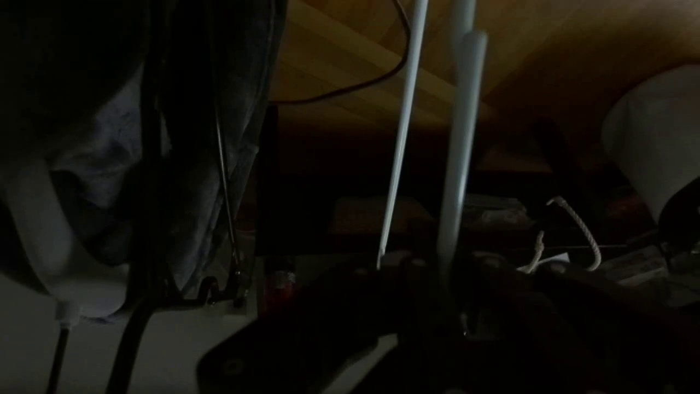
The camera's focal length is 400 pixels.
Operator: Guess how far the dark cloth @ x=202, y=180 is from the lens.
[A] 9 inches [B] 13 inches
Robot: [B]
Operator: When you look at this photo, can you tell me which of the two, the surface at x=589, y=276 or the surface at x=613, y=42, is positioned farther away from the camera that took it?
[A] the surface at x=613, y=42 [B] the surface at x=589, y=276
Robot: [A]
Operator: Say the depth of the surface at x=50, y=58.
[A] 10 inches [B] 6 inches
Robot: [B]
